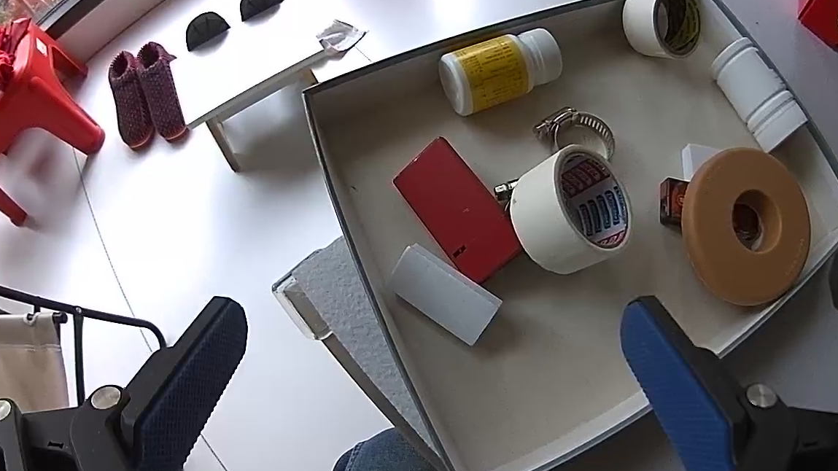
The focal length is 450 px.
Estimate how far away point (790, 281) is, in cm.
17.3
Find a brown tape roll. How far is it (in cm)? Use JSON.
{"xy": [745, 226], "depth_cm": 20.6}
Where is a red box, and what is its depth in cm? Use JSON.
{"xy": [456, 208], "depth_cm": 20.9}
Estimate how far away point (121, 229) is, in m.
0.80
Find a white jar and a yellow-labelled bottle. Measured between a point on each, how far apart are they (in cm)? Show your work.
White jar: pixel (758, 95), depth ≈ 21.9 cm
Yellow-labelled bottle: pixel (496, 73), depth ≈ 22.5 cm
Difference in the image plane ≈ 16.7 cm
Depth difference = 22.5 - 21.9 = 0.6 cm
Straight-line distance = sqrt(difference in the image plane^2 + depth difference^2) = sqrt(16.7^2 + 0.6^2) = 16.7 cm
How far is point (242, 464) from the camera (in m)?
0.61
